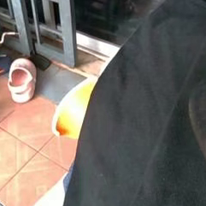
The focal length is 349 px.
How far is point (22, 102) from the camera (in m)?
1.178
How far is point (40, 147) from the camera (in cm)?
105.5
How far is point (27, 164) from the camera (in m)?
1.019
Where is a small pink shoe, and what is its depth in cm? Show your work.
Position in the image: (19, 78)
Edges: (22, 58), (22, 103)
Apparent size = 103 − 58 = 45 px
Real size ≈ 15.6 cm
Depth = focal length × real size / apparent size = 349 × 15.6 / 45 = 121.0 cm
